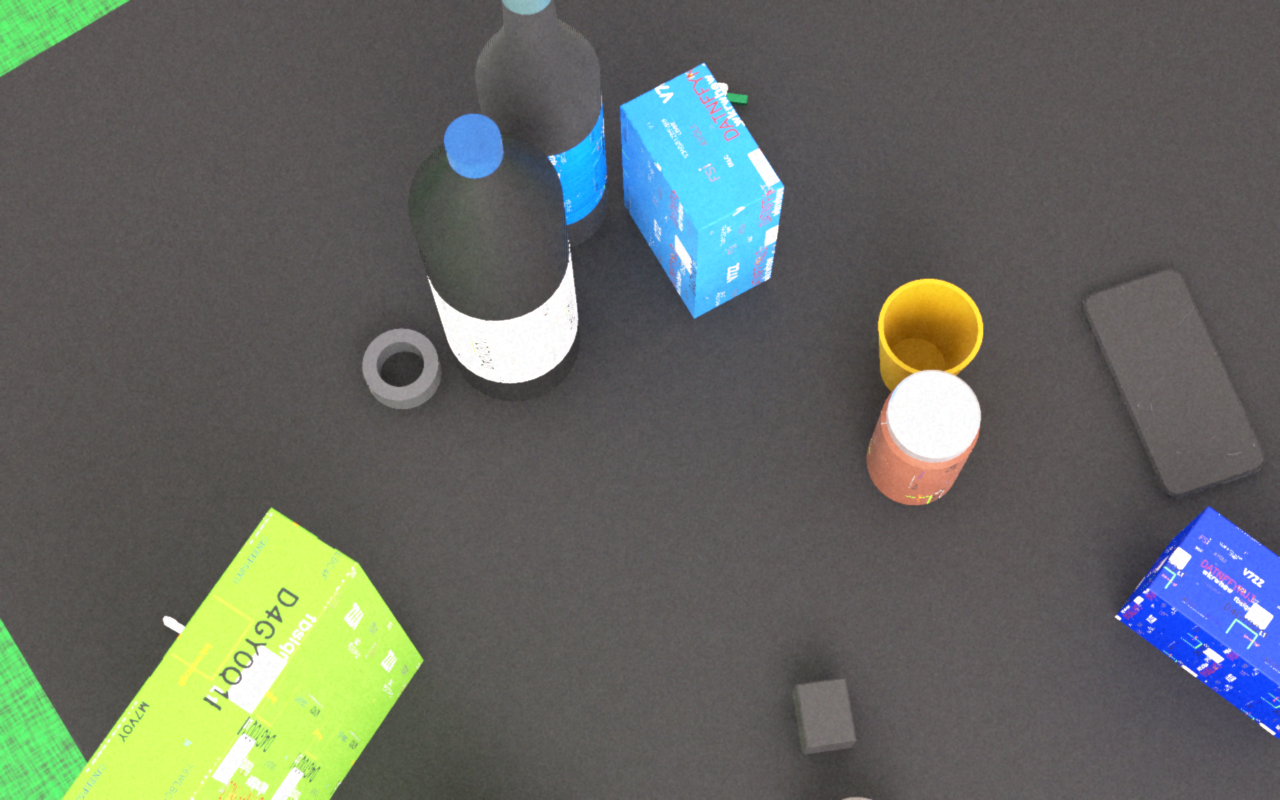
(1) How wide is the block at (824, 716) from the gripper's point of view? Report lengths in m. Just the number.
Solution: 0.034
(2) Does a 0.1 m opening suffice to grasp the jar across its width? (Y/N)
Solution: Y.
(3) Would the roll of tape go between two walls 0.1 m apart? (Y/N)
Solution: Y.
(4) So how far is the jar at (923, 437) from the box at (699, 189)? Report lengths in m. Just the number.
Solution: 0.204
